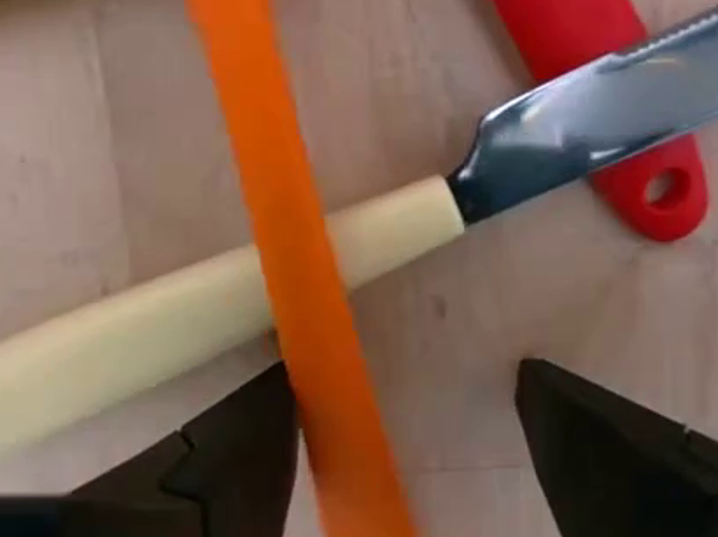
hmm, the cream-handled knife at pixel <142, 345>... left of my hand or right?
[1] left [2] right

[1] left

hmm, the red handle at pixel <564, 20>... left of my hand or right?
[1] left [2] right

[2] right

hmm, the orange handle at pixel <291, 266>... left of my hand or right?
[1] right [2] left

[2] left

